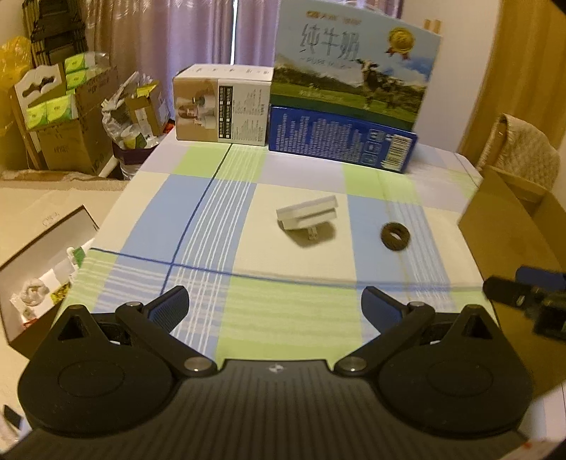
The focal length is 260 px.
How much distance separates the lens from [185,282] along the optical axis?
0.910ft

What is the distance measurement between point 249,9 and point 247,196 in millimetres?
1220

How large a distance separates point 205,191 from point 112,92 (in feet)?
3.214

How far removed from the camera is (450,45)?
591mm

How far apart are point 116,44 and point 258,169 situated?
1498 millimetres

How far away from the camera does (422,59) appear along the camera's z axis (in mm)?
330

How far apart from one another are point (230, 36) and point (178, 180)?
1157 millimetres

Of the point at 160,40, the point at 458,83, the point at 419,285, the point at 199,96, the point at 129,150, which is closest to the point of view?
the point at 419,285

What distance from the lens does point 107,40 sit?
106.4 centimetres

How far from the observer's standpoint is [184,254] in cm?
30.3

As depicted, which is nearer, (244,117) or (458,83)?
(244,117)

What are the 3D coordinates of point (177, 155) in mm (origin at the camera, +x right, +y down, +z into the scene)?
(-182, -127, 452)

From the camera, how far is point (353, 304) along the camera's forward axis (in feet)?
0.912

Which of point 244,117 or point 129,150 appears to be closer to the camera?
point 244,117

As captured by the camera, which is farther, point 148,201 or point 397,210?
point 397,210

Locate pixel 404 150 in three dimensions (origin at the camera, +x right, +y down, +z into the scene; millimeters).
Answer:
(245, -141, 453)

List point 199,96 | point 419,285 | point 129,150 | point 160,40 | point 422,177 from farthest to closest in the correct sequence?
1. point 160,40
2. point 129,150
3. point 422,177
4. point 199,96
5. point 419,285

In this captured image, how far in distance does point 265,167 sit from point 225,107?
0.448ft

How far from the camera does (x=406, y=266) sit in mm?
323

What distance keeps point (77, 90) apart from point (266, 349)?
101.1 cm

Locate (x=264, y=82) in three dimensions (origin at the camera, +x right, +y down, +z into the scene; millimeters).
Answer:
(-20, -244, 408)

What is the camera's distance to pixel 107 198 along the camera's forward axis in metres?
0.753

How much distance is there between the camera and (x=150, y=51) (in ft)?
3.784
